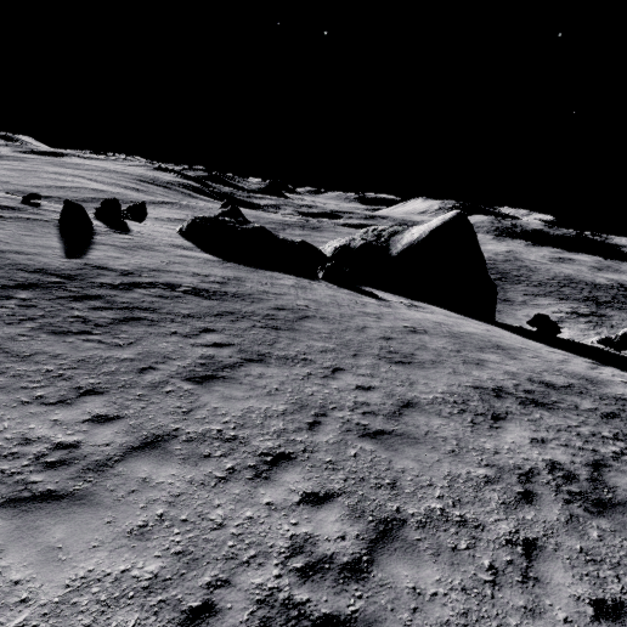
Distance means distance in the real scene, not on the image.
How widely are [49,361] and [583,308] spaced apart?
6302 centimetres

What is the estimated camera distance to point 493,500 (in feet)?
21.8

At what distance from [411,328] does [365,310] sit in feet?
7.31

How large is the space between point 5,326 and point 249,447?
7506 mm

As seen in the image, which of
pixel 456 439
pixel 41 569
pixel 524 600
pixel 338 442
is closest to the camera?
pixel 41 569

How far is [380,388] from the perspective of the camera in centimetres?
996

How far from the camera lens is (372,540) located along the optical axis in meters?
5.46

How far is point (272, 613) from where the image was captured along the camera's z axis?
4285 millimetres

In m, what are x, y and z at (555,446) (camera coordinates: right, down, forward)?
(5.48, 3.03, 8.71)

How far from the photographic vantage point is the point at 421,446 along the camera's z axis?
25.6ft

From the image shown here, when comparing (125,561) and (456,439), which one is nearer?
(125,561)

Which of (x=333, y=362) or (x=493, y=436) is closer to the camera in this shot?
(x=493, y=436)

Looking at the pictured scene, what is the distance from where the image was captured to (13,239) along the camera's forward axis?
55.2 feet

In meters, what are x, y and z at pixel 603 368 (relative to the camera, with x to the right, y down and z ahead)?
(12.22, 2.38, 16.37)

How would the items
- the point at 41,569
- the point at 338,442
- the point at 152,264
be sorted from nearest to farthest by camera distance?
the point at 41,569 < the point at 338,442 < the point at 152,264

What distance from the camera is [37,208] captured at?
79.4ft

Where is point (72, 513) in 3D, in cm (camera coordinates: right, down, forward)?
(-322, 268, 508)

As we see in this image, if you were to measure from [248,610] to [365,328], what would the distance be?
10630 millimetres

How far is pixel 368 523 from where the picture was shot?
226 inches

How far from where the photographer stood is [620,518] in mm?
6736

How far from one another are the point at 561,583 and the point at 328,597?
11.0 ft

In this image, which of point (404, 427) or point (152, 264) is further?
point (152, 264)

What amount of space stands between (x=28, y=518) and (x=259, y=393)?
4.63 metres
